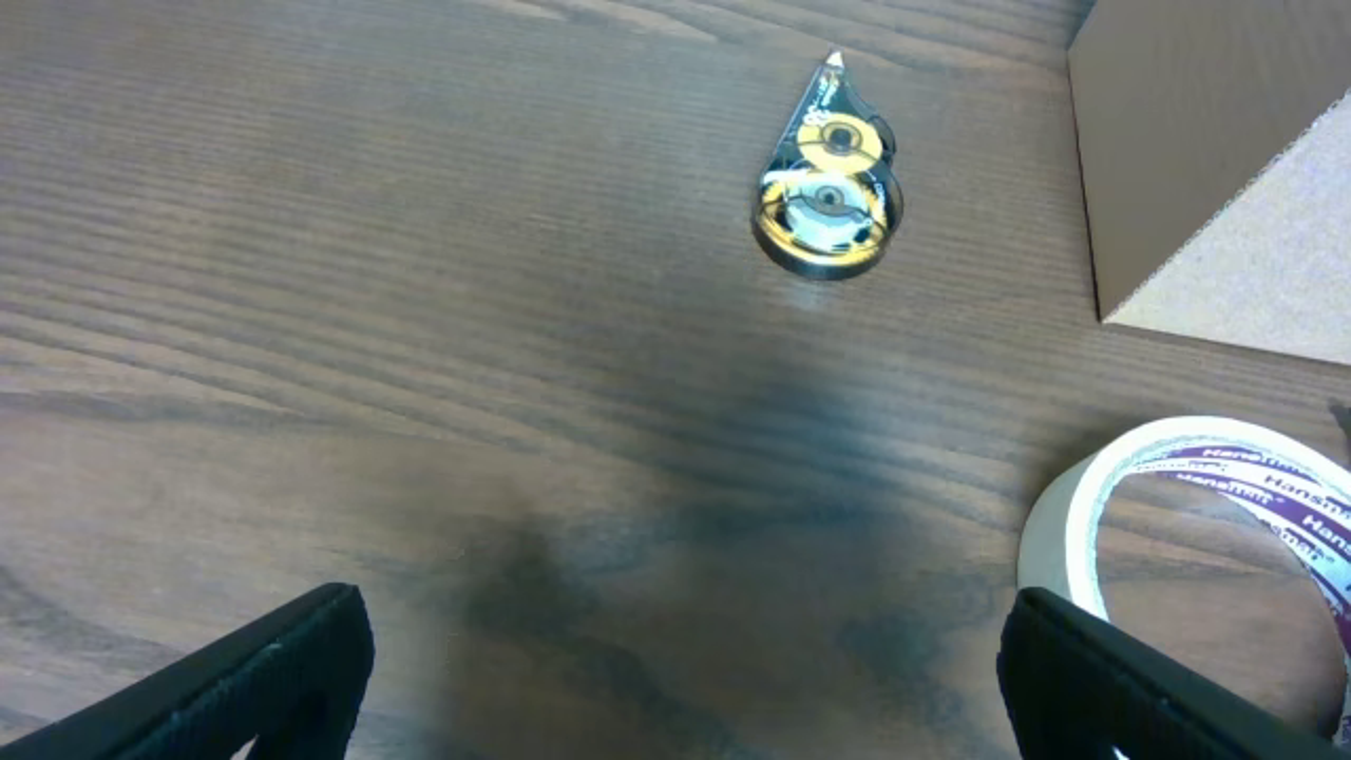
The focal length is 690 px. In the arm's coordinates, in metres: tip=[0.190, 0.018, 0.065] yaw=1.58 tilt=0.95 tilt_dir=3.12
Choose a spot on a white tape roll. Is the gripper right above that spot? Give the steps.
White tape roll: at (1227, 454)
Where the gripper would land: (662, 674)
Offset right in the image ≈ 0.143 m
Offset up in the image ≈ 0.052 m
Image right, in the arm's axes = (cos(yaw), sin(yaw)) = (cos(1.58), sin(1.58)) = (-0.009, 1.000)
Image up, in the arm's axes = (-sin(yaw), cos(yaw)) = (-1.000, -0.009)
Move = offset right × image right + offset up × image up = 0.143 × (-0.009, 1.000) + 0.052 × (-1.000, -0.009) = (-0.053, 0.143) m
Target = tip + move = (0.190, 0.018) + (-0.053, 0.143) = (0.137, 0.161) m
Distance to move = √((-0.053)² + 0.143²) = 0.153 m
Lined up (within 0.02 m)? 0.153 ≥ 0.02, so no
